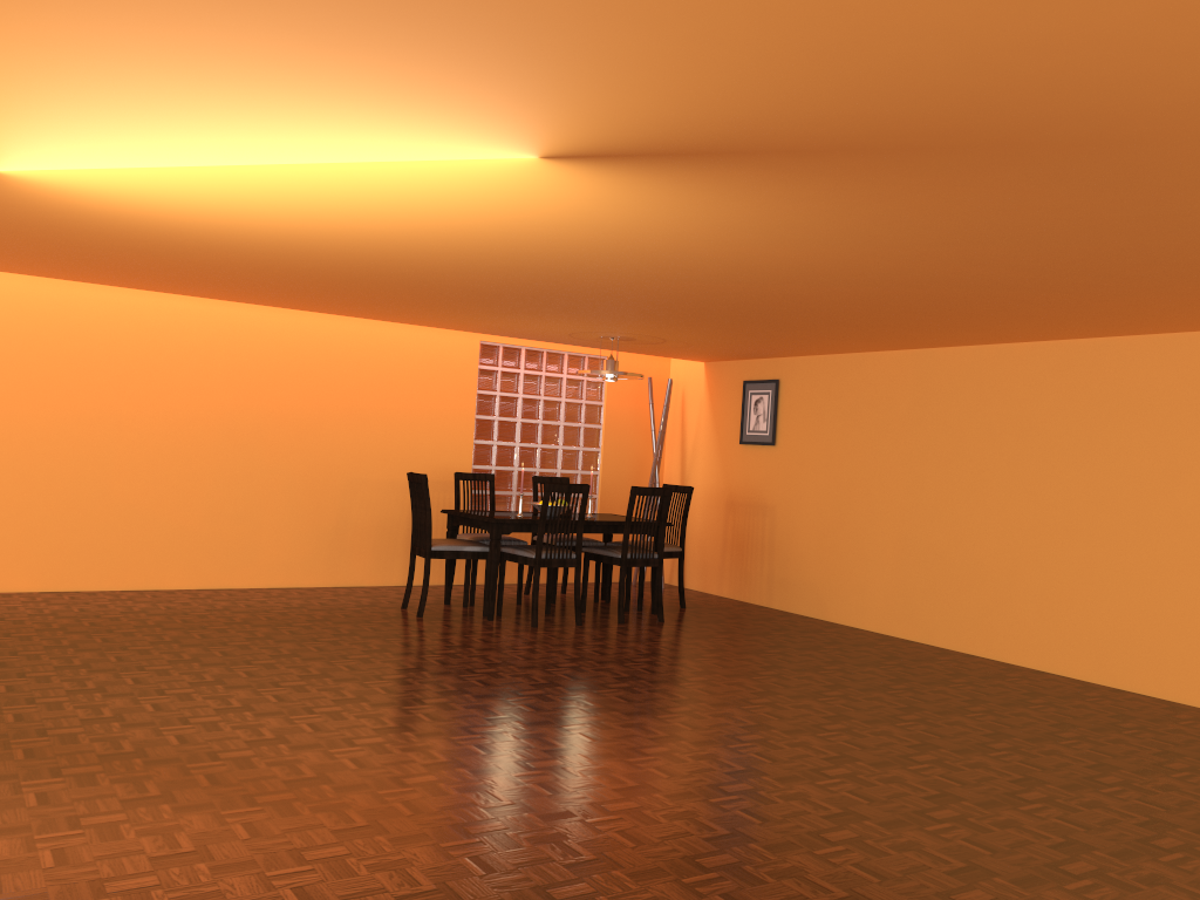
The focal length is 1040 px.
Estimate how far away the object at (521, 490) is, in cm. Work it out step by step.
Opposite edges: (522, 467), (520, 513)
Actual size ~ 27.5 cm
Size in the image = sqrt((522 - 520)**2 + (513 - 467)**2) = 46 px
Distance from the camera = focal length * actual size / size in the image = 1040 * 27.5 / 46 = 621.7 cm
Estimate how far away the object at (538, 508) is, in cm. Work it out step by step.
Opposite edges: (530, 512), (579, 507)
Actual size ~ 30.6 cm
Size in the image = sqrt((579 - 530)**2 + (512 - 507)**2) = 49 px
Distance from the camera = focal length * actual size / size in the image = 1040 * 30.6 / 49 = 649.5 cm
